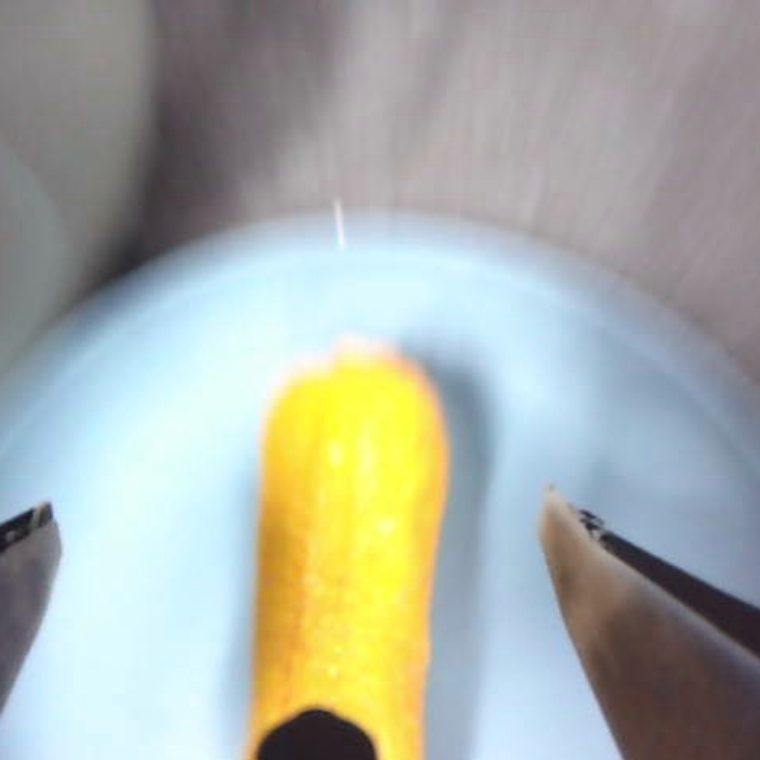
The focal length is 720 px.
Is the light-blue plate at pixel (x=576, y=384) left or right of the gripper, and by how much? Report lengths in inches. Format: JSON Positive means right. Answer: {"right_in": 2.5}
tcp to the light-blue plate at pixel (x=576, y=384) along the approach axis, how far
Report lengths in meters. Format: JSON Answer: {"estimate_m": 0.040}
